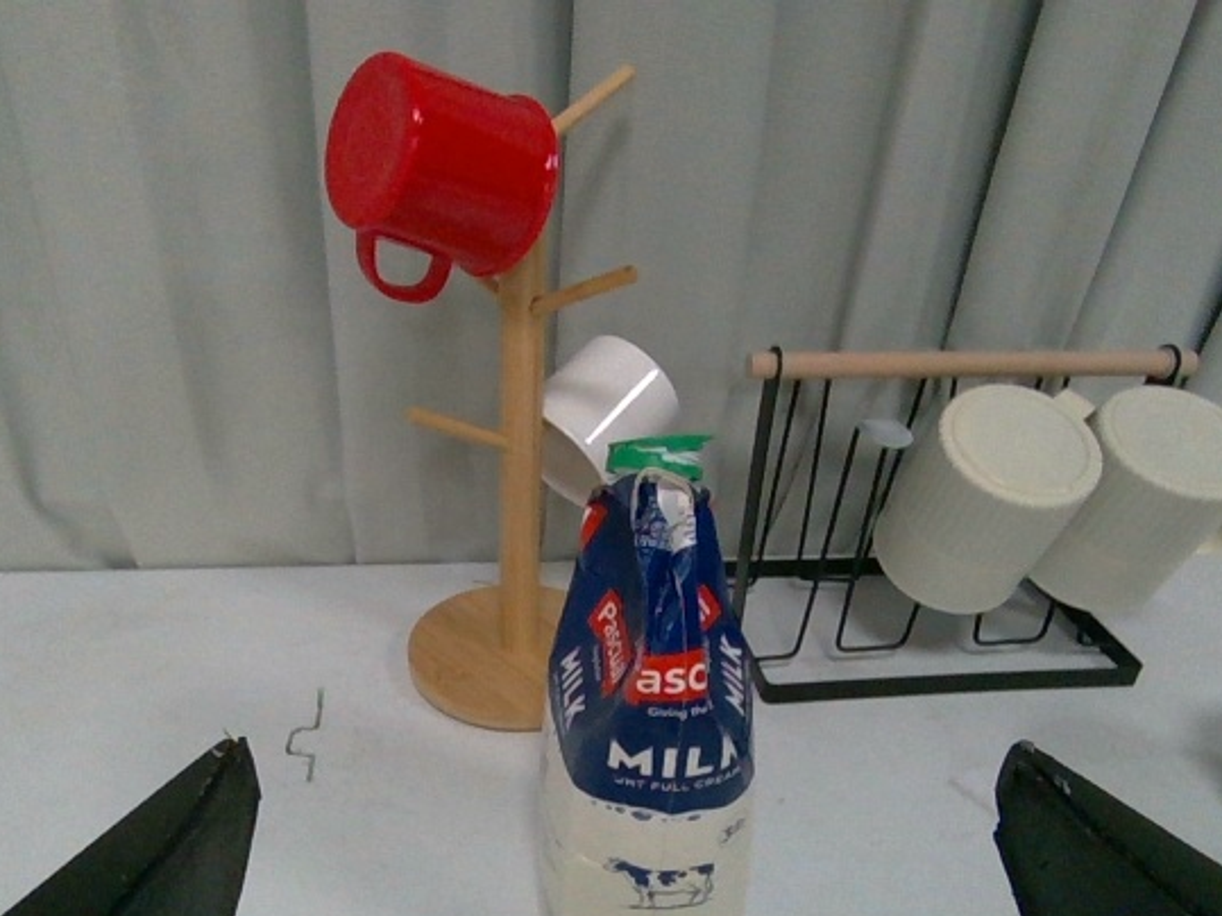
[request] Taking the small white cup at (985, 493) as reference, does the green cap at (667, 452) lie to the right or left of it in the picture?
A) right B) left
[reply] B)
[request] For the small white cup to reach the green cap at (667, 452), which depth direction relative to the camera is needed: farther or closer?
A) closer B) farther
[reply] A)
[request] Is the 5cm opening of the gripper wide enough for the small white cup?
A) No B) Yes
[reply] A)
